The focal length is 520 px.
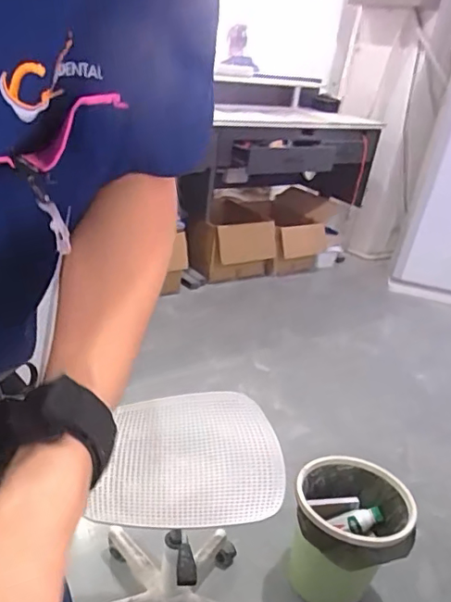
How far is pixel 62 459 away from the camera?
218mm

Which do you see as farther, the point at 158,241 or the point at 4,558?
the point at 158,241

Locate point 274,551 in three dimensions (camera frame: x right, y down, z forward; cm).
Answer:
(13.3, 67.0, 131.3)

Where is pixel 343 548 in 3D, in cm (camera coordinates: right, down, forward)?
(25.5, 53.4, 106.7)

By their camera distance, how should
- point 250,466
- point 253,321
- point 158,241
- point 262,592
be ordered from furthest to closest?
point 253,321, point 262,592, point 250,466, point 158,241

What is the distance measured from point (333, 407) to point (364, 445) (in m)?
0.303

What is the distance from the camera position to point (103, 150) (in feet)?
1.008

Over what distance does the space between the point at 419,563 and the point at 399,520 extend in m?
0.355

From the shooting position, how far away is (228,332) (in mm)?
2410

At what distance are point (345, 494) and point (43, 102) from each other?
1258 millimetres

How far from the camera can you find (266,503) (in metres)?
0.832

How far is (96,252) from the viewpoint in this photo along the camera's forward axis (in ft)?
0.984

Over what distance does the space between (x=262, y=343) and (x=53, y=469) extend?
2189mm

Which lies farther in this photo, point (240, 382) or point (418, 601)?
point (240, 382)

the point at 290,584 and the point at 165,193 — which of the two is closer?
the point at 165,193

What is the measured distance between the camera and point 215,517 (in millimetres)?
829

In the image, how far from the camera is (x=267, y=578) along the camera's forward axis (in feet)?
4.144

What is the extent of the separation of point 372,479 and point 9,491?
123.5 centimetres

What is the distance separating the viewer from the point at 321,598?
4.059ft

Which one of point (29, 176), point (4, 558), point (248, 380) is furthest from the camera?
point (248, 380)

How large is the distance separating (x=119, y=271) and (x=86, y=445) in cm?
11.0

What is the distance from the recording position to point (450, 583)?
1375 mm

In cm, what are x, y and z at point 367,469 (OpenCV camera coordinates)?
(35.5, 42.3, 127.8)
